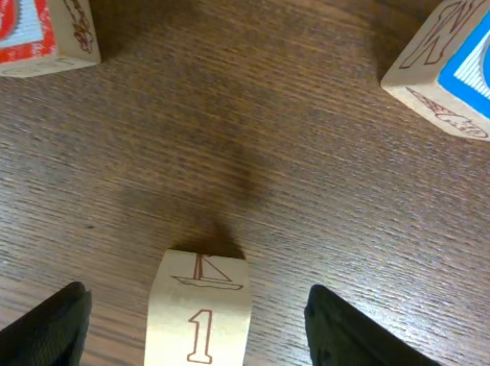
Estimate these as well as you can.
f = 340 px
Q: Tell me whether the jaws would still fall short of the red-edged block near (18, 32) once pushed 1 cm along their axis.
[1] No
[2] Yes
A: [2]
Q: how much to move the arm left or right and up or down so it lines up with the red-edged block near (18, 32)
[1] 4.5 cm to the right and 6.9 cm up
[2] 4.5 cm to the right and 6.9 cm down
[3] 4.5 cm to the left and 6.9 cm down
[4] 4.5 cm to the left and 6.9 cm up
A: [4]
